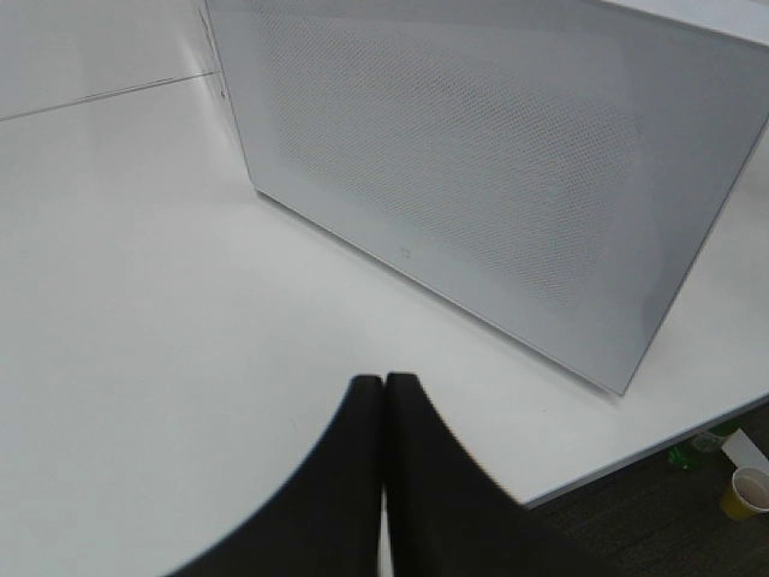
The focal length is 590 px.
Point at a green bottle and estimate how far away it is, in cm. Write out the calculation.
Location: (695, 457)
Opposite edges: (672, 463), (729, 436)
Size in the image = √((729 − 672)² + (463 − 436)²) = 63 px
Real size ≈ 11.8 cm
Distance = focal length × real size ÷ size in the image = 590 × 11.8 ÷ 63 = 110.5 cm
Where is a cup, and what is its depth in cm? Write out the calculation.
Location: (746, 495)
Opposite edges: (744, 468), (744, 518)
Size in the image = 518 − 468 = 50 px
Real size ≈ 9.4 cm
Distance = focal length × real size ÷ size in the image = 590 × 9.4 ÷ 50 = 110.9 cm
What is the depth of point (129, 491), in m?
0.36
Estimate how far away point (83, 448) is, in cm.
38.4
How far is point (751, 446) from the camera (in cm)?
115.1
